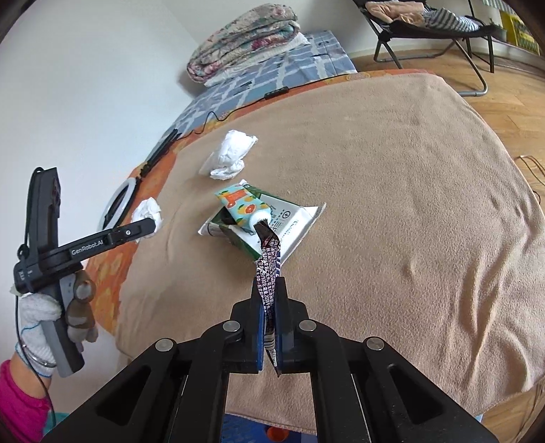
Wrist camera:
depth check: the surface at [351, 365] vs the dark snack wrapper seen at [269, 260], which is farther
the dark snack wrapper seen at [269, 260]
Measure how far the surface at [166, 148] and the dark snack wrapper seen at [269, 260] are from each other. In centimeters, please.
72 cm
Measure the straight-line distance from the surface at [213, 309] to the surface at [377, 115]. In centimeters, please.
36 cm
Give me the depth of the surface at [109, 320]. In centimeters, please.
33 cm
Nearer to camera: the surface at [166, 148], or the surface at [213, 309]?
the surface at [213, 309]
